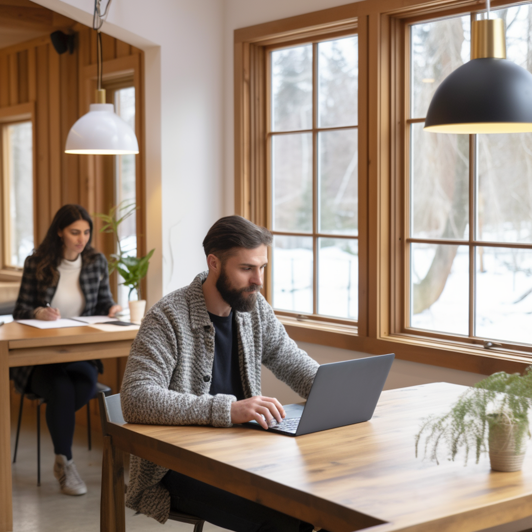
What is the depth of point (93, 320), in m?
3.89
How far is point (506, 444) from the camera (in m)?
1.58
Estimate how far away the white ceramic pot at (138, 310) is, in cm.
387.7
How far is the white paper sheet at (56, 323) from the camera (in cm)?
369.9
